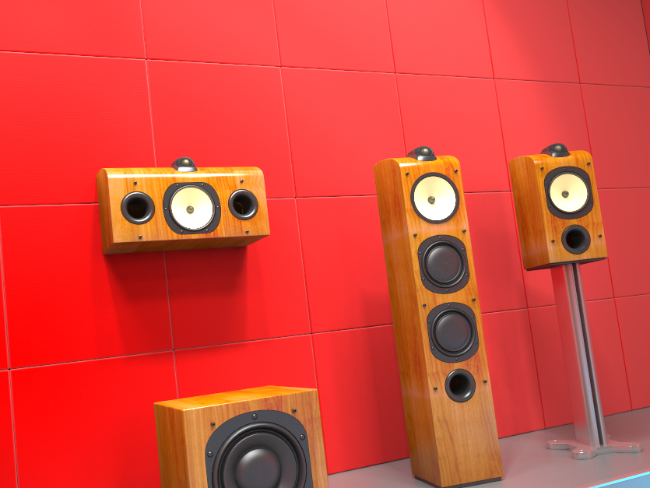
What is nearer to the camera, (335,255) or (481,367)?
(481,367)

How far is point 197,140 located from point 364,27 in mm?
871

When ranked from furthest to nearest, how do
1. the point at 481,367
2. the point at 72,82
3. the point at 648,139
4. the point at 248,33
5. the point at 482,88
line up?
1. the point at 648,139
2. the point at 482,88
3. the point at 248,33
4. the point at 72,82
5. the point at 481,367

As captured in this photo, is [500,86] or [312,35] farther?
[500,86]

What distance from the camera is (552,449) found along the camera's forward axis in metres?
2.44

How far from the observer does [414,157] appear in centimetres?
219

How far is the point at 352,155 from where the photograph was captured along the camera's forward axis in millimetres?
2665

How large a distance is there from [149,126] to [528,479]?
166 cm

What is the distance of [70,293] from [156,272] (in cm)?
28

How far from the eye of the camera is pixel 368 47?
2778 mm

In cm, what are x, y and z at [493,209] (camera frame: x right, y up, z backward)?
(70, 14, -292)

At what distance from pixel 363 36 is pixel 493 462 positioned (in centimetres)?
168

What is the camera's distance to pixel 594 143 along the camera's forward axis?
3230 mm

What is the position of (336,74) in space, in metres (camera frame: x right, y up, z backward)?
(0.04, 0.66, -2.69)

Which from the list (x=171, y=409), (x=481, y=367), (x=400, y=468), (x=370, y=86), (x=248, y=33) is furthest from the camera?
(x=370, y=86)

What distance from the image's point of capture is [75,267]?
217cm

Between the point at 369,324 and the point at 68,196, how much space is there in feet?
3.78

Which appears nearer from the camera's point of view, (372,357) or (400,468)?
(400,468)

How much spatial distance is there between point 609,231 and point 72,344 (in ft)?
7.76

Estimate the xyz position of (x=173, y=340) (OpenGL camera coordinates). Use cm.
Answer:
(-50, -32, -226)

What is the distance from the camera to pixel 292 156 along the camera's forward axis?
2.56 meters

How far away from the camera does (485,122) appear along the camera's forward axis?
2973 mm

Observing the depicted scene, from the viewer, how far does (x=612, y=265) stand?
10.4ft
